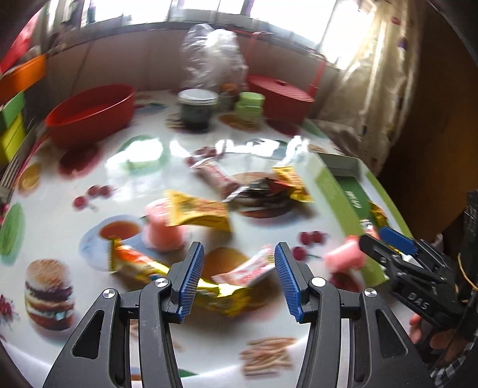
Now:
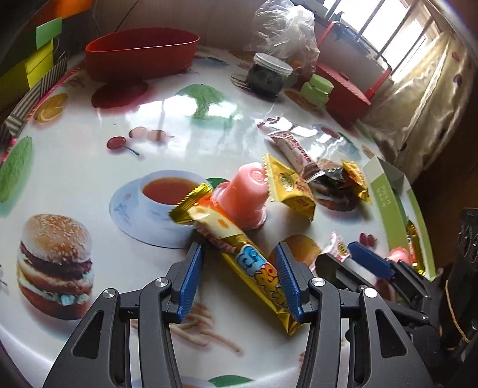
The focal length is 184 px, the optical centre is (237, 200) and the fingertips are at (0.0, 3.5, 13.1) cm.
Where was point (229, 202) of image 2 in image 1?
[151, 232]
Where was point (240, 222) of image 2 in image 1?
[161, 246]
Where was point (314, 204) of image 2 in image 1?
[226, 219]
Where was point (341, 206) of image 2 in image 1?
[274, 212]
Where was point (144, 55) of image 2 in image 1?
[90, 121]
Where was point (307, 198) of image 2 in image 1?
[212, 216]
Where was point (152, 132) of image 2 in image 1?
[103, 188]
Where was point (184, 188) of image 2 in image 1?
[127, 227]
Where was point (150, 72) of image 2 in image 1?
[98, 135]
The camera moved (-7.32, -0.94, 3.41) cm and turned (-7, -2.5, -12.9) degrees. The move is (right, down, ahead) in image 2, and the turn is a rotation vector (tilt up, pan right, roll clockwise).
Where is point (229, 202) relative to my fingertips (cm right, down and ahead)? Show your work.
Same point in image 1: (151, 232)
Lens distortion: too large to triangulate
Depth by eye ~ 13.5 cm
Right of the camera = (x - centre x) * depth / focal length = (229 - 237) * 13.5 / 184 = -0.6 cm
Down from the camera = (y - centre y) * depth / focal length = (202 - 200) * 13.5 / 184 = 0.1 cm
Offset = (right, down, depth) - fingertips = (-0.6, 0.1, 13.5) - (0.0, 3.5, 13.1) = (-0.6, -3.4, 0.4) cm
Would the fingertips close on that exact spot? no
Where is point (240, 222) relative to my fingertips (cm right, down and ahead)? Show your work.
Same point in image 1: (161, 246)
Lens distortion: too large to triangulate
Depth by eye ~ 14.2 cm
Right of the camera = (x - centre x) * depth / focal length = (240 - 237) * 14.2 / 184 = 0.2 cm
Down from the camera = (y - centre y) * depth / focal length = (222 - 200) * 14.2 / 184 = 1.7 cm
Offset = (right, down, depth) - fingertips = (0.2, 1.7, 14.2) - (0.0, 3.5, 13.1) = (0.2, -1.8, 1.1) cm
Would the fingertips close on that exact spot? no
